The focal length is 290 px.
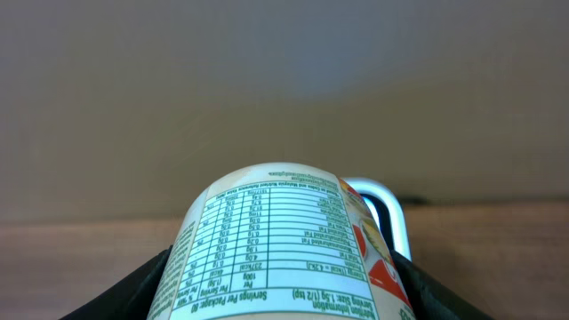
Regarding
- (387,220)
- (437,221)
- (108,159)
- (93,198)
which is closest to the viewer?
(387,220)

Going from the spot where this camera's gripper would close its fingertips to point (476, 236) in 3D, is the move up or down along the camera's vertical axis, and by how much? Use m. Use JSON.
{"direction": "down", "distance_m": 0.027}

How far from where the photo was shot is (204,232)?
72mm

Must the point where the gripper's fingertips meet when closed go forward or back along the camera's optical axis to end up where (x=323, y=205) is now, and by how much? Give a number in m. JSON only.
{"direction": "back", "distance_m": 0.019}

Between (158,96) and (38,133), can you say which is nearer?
(158,96)

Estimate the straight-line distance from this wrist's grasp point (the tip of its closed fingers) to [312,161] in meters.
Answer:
0.16

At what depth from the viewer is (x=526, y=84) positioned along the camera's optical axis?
0.597 ft

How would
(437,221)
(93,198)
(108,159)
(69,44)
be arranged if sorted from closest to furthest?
(69,44) < (437,221) < (108,159) < (93,198)

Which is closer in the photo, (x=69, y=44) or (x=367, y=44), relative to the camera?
(x=367, y=44)

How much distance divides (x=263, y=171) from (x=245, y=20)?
0.12 meters

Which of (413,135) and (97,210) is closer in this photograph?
(413,135)

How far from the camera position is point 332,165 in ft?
0.81

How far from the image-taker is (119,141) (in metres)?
0.25

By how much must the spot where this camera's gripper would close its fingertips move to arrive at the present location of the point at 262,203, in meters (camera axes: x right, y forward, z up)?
(-0.005, -0.021, 0.024)

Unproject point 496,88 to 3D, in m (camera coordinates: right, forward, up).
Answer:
(0.139, 0.185, 0.046)

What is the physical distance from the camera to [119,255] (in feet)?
0.96

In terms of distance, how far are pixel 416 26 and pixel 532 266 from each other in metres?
0.19

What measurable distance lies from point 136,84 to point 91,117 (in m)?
0.06

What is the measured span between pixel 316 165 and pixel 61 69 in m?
0.21

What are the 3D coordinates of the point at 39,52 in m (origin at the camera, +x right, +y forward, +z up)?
(-0.172, 0.202, 0.076)

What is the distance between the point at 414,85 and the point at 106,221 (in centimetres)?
34.7

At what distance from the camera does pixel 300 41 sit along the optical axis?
17.9 cm

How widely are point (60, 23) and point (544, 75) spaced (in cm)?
30.9

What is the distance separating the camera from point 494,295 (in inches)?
7.73

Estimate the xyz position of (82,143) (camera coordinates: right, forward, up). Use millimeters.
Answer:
(-181, 259, 14)

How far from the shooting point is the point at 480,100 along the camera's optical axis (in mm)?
192

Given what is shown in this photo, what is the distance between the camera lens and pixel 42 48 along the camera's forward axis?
0.20 meters
